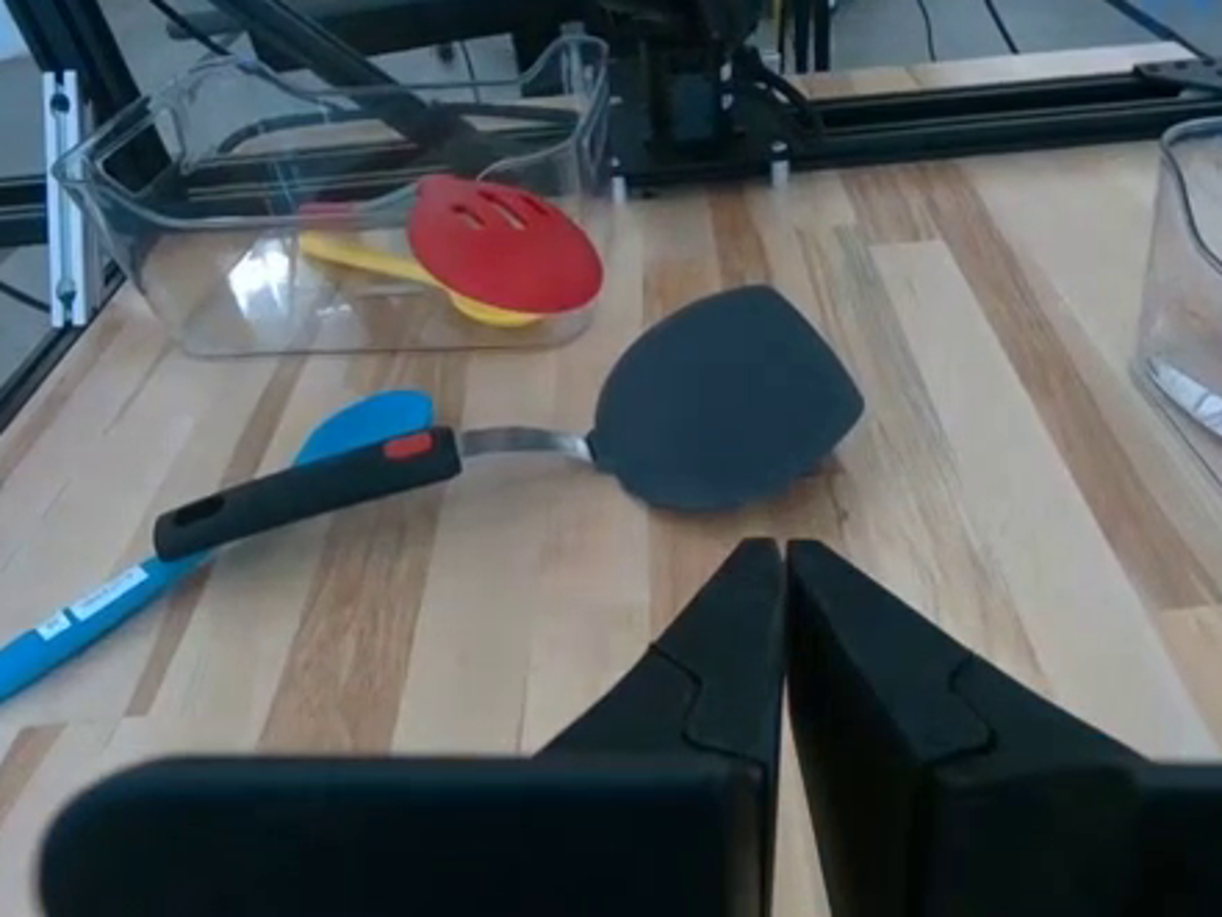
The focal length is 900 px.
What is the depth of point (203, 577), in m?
0.359
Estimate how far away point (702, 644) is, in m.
0.073
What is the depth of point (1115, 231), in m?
0.516
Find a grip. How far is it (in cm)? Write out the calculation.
Position in the image: (411, 461)
Endpoints: (154, 537), (455, 448)
Size in pixels = √((455 − 154)² + (537 − 448)²) = 314 px
Physical size ≈ 11.6 cm
Depth = focal length × physical size / size in pixels = 900 × 11.6 / 314 = 33.2 cm
